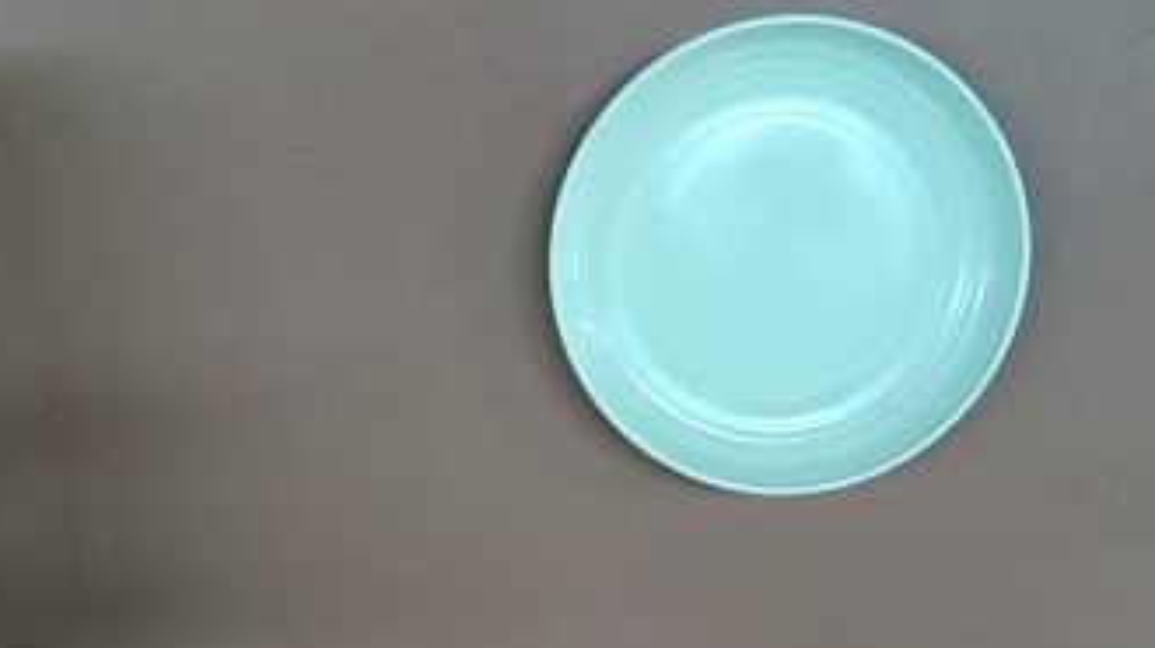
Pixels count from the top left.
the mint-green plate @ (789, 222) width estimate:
0.198 m
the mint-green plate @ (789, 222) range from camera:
0.573 m
